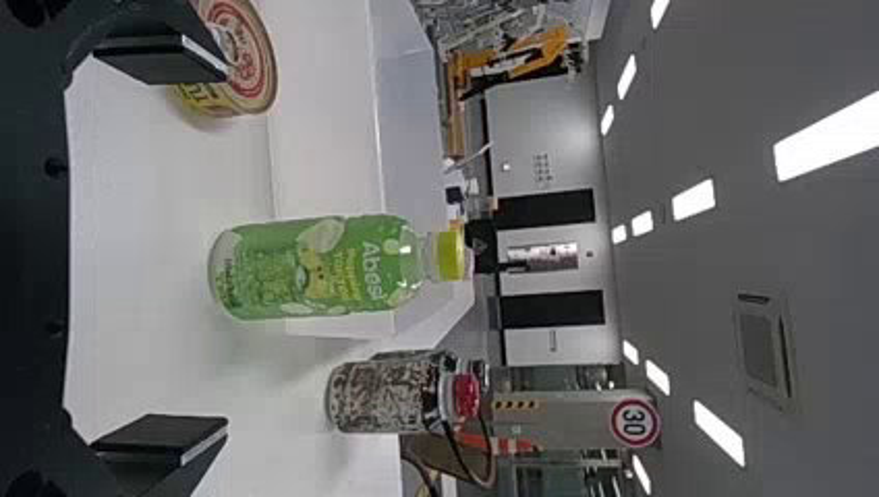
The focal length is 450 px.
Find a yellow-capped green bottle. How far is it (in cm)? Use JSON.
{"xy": [312, 268], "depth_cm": 26.8}
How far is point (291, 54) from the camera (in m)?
0.333
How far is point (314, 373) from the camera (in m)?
0.395
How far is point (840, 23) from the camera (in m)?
2.578
